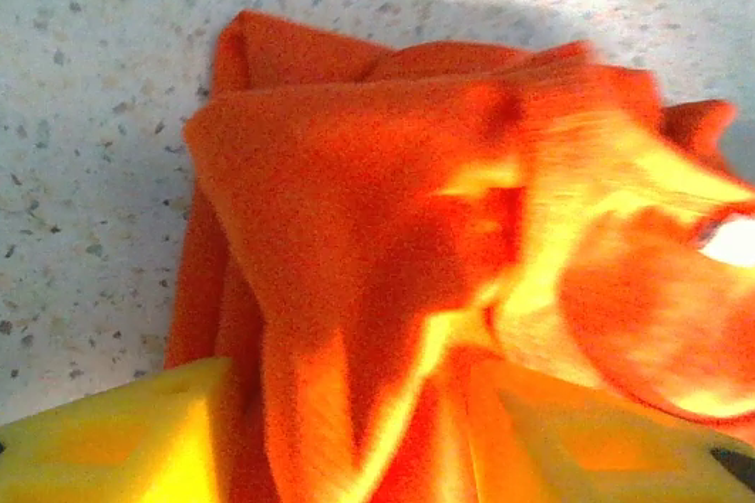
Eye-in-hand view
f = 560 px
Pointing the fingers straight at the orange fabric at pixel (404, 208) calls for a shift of 0.008 meters to the right and 0.028 meters up.
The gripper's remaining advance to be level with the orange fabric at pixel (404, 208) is 0.013 meters.
